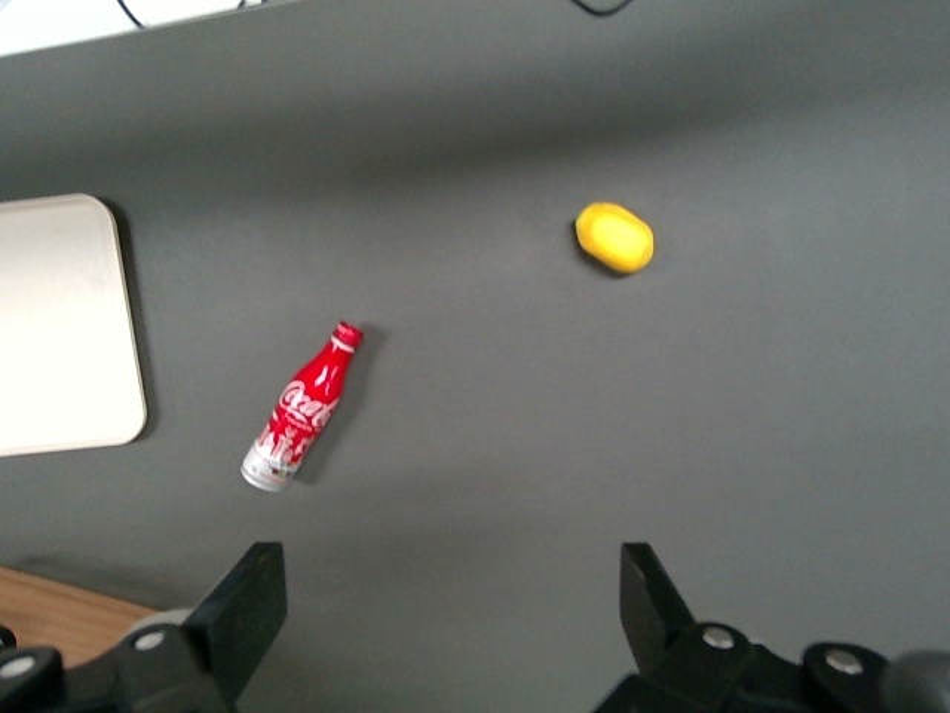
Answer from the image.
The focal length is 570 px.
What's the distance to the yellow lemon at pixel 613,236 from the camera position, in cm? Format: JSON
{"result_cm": 52.6}
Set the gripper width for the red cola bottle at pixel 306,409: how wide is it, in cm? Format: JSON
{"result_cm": 5.4}
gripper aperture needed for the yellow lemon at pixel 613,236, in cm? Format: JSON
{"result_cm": 5.5}
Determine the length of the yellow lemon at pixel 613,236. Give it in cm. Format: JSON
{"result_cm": 8.0}
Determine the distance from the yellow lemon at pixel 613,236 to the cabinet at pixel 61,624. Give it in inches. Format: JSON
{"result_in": 27.3}
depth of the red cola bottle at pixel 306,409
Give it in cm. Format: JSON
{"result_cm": 56.6}
